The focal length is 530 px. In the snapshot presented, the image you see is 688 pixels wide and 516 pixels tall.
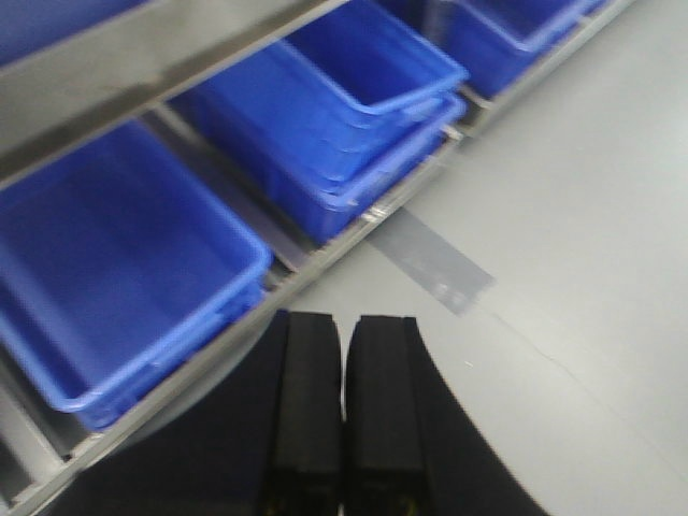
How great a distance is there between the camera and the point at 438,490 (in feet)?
0.234

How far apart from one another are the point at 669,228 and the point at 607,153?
0.263m

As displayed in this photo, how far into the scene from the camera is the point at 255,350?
0.106 meters

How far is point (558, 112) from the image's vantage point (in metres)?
1.607

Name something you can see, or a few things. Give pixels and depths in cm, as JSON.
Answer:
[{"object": "shiny tape strip", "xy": [429, 263], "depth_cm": 130.2}]

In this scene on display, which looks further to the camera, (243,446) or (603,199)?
(603,199)

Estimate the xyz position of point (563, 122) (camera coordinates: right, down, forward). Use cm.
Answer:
(67.4, -33.1, 158.7)

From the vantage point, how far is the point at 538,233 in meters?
1.377

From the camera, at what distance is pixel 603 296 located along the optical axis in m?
1.353

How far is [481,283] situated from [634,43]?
1.178 metres

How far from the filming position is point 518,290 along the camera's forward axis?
129.2cm

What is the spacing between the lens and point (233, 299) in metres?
0.795

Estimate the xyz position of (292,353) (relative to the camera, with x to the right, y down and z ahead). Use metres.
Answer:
(-0.008, 0.023, 0.106)

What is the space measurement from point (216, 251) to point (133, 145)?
0.230 meters

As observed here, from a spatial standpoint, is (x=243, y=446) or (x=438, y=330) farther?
(x=438, y=330)

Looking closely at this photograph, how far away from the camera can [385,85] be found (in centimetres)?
107.8

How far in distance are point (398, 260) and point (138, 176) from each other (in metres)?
0.627

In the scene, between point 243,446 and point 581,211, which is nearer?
point 243,446
